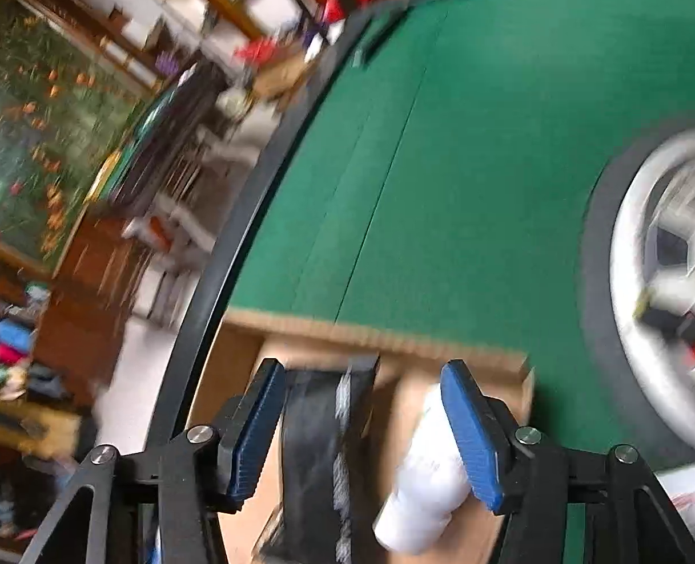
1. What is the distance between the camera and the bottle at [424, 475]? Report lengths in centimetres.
Estimated at 11.7 centimetres.
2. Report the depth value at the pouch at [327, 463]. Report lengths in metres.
Around 0.149 metres.
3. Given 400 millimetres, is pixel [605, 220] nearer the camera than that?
yes
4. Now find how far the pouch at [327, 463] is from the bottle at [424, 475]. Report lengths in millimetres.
That's roughly 51 millimetres.
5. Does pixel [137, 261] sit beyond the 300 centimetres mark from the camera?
no
